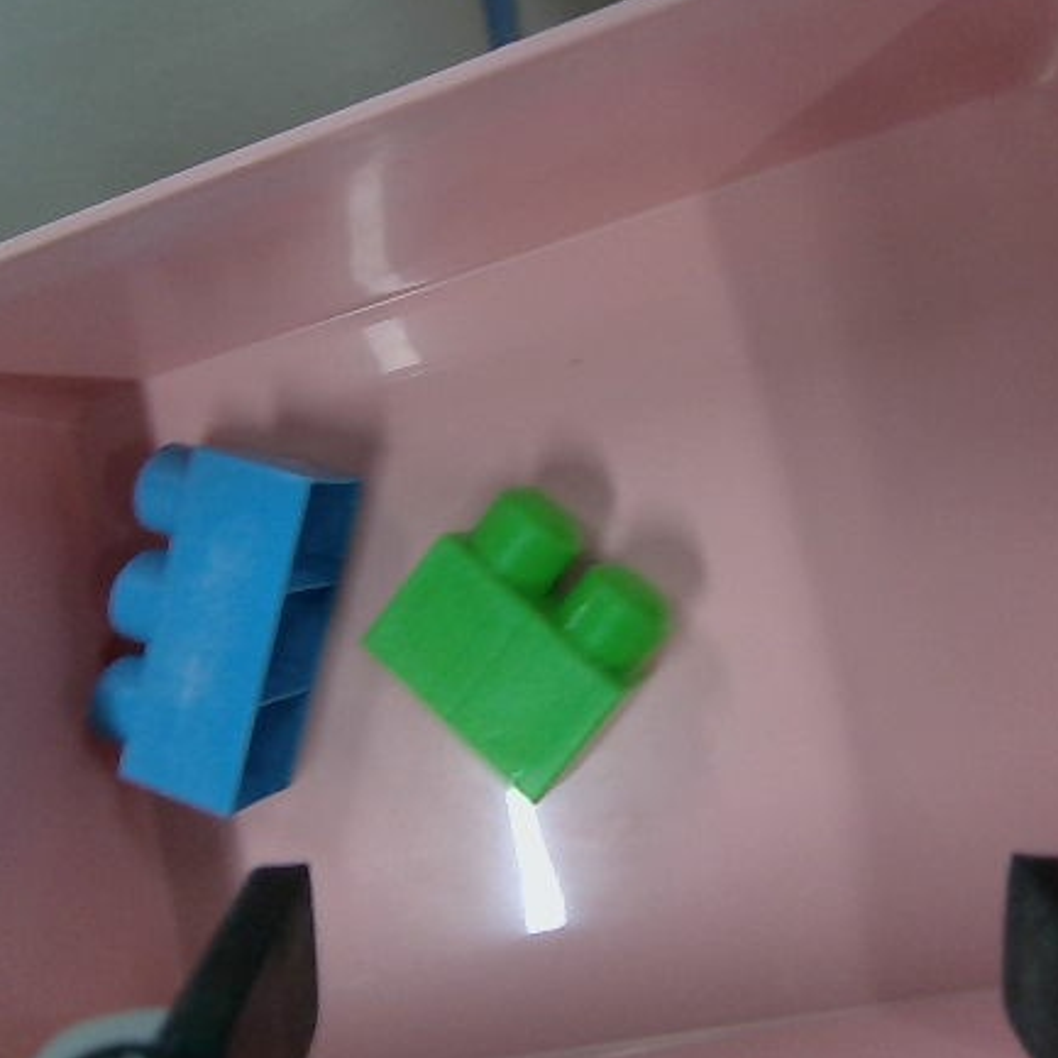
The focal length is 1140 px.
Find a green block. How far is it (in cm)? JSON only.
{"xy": [524, 665], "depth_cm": 28.8}
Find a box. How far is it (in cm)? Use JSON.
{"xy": [871, 267], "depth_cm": 30.0}
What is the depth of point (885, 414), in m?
0.298
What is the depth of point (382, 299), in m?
0.335
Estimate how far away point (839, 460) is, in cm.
30.2
